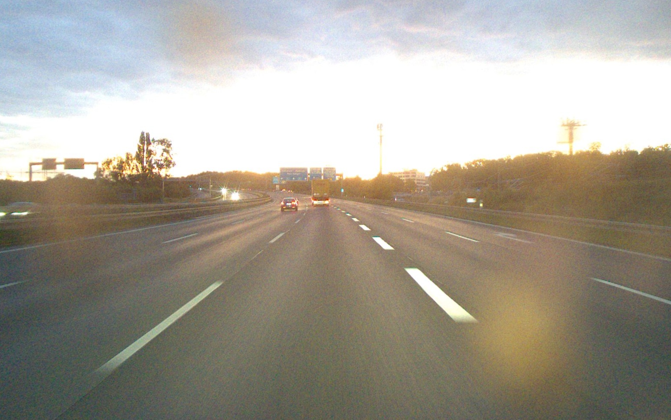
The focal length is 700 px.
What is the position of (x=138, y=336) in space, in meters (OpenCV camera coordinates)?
(-2.21, 1.35, 7.89)

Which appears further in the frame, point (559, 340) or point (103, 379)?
point (559, 340)

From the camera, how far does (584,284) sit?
12710mm

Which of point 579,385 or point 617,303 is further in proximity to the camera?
point 617,303

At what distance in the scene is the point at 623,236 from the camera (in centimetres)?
2334

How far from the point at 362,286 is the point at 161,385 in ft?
22.0

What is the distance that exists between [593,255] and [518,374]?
44.1ft

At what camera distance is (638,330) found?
27.4 ft

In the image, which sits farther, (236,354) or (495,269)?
(495,269)

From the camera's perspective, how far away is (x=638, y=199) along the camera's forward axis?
30.9 m

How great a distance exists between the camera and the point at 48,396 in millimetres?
5567

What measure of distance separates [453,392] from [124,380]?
2772 mm

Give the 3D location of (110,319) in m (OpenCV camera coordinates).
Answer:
(-2.90, 1.35, 9.05)

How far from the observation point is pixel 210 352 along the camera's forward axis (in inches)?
279

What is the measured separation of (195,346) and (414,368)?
96.0 inches

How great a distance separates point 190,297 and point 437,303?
388 centimetres

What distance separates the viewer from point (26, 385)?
5.84 meters

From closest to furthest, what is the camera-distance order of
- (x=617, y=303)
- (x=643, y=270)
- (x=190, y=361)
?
1. (x=190, y=361)
2. (x=617, y=303)
3. (x=643, y=270)

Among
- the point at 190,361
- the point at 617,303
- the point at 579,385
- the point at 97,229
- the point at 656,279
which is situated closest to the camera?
the point at 579,385

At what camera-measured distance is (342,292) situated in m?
11.5

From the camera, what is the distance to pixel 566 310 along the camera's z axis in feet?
31.8

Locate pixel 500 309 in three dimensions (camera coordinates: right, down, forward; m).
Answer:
(2.33, 1.34, 9.79)

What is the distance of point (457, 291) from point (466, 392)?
20.2 feet
